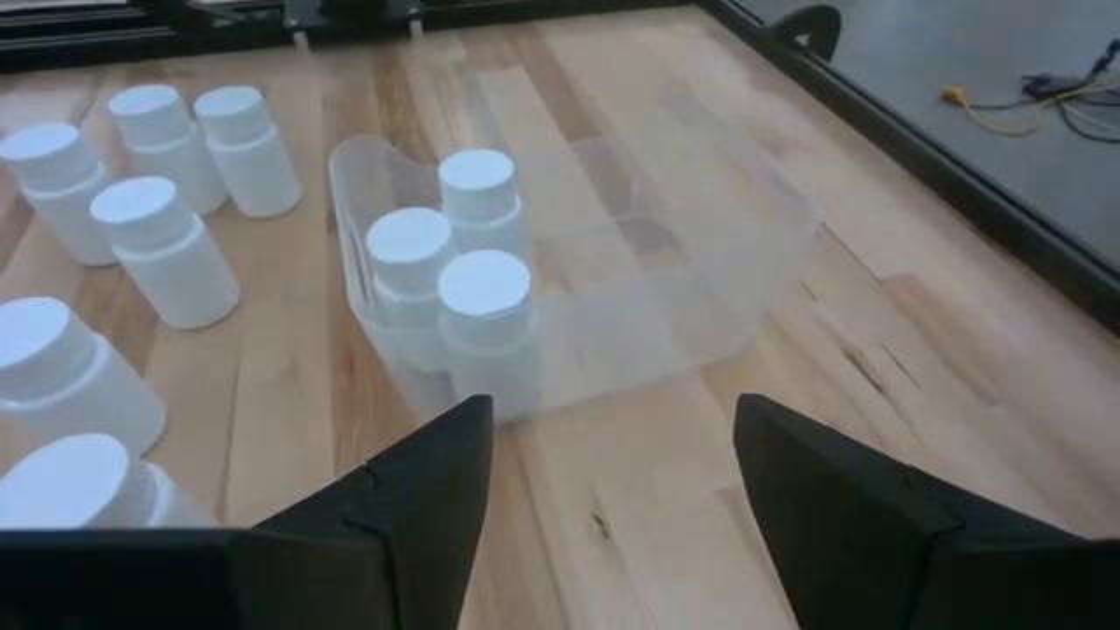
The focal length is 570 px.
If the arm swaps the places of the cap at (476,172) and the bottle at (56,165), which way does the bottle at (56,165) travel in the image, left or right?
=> Right.
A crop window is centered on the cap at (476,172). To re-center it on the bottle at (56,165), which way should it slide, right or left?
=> Left.
